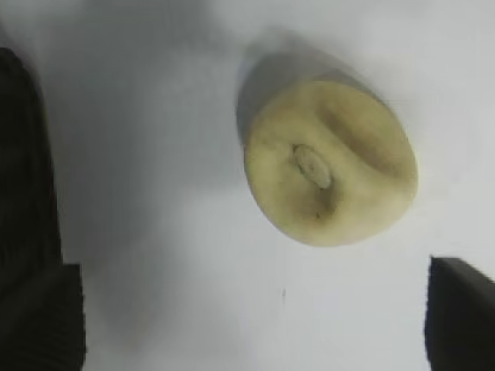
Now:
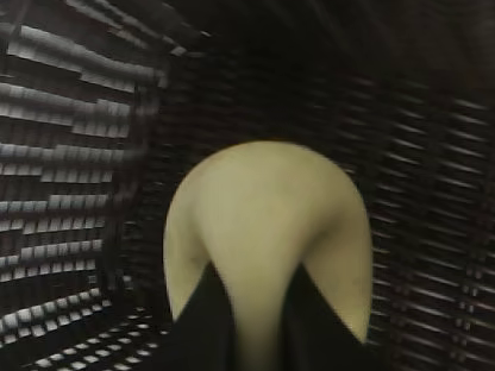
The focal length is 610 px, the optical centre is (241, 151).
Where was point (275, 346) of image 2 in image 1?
on the gripper
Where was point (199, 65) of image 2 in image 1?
out of view
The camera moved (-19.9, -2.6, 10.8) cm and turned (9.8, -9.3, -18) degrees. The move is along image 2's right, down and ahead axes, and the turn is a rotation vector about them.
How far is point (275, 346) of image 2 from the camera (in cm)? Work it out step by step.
Match in image 1: it moves with the camera, so can't triangulate
Depth ≈ 9.9 cm
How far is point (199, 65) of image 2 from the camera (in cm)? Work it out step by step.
Match in image 1: out of view, so can't triangulate
Depth ≈ 26.7 cm
